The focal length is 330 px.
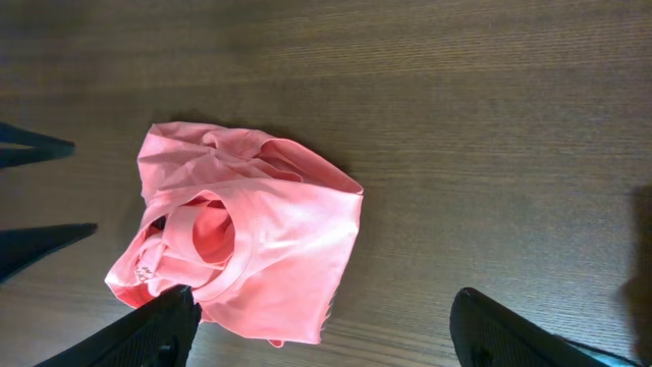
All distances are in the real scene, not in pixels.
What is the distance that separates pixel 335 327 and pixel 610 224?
0.253 m

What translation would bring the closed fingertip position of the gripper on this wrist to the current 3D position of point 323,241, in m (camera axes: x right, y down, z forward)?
(0.001, 0.014, 0.181)

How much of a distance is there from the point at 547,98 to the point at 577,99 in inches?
0.84

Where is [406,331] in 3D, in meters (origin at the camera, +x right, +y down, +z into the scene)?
(0.079, 0.140, 0.308)

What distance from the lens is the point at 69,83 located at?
0.406m

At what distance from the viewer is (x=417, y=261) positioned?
0.996 ft

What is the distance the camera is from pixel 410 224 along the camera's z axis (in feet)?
0.998

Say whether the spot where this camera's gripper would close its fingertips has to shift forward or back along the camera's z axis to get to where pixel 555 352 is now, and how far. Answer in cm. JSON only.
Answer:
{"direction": "back", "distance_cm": 3.6}

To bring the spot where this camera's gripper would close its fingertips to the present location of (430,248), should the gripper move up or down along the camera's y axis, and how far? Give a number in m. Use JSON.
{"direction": "down", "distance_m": 0.025}

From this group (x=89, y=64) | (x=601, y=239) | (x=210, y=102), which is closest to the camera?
(x=601, y=239)

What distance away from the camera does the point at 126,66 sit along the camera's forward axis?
1.253 ft

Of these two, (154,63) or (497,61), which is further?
(154,63)

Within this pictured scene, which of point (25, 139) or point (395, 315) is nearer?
point (25, 139)

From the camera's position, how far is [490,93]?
0.927 ft

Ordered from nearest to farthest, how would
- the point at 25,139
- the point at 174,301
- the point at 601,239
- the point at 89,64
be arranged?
the point at 174,301, the point at 25,139, the point at 601,239, the point at 89,64

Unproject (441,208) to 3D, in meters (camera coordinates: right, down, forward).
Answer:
(0.106, 0.023, 0.296)

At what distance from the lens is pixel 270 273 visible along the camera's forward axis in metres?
0.277

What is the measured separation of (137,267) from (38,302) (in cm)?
25.3

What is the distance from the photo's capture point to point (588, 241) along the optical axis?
26.7 centimetres

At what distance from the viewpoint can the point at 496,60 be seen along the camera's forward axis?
0.281m

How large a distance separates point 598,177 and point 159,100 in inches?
16.95

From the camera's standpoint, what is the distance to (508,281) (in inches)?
11.17

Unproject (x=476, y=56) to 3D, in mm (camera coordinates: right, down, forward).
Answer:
(133, -109, 284)

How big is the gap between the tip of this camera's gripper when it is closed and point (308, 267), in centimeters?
19.0

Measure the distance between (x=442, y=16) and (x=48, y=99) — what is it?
18.64 inches

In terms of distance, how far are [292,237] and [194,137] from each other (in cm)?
16.2

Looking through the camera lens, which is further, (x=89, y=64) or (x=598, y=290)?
(x=89, y=64)
